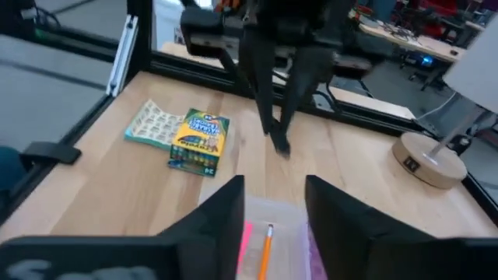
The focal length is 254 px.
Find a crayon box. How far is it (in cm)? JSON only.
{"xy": [196, 141], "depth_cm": 37.5}
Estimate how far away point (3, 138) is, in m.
1.244
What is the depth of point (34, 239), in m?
0.036
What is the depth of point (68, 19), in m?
2.337
